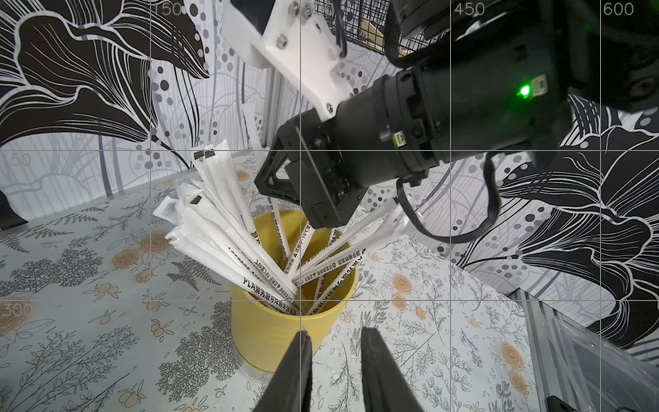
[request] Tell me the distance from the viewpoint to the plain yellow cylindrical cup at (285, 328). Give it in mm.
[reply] Roughly 180 millimetres
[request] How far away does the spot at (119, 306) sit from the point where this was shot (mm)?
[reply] Roughly 276 millimetres
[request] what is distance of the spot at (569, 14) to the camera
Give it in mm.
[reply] Roughly 87 millimetres
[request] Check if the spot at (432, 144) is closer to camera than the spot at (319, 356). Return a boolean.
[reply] True
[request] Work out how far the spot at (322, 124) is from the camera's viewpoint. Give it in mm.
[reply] Roughly 140 millimetres
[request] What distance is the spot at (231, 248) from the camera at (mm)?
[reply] Roughly 159 millimetres
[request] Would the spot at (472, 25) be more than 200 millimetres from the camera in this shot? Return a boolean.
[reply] False
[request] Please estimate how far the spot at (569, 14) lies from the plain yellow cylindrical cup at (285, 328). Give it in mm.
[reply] Roughly 220 millimetres
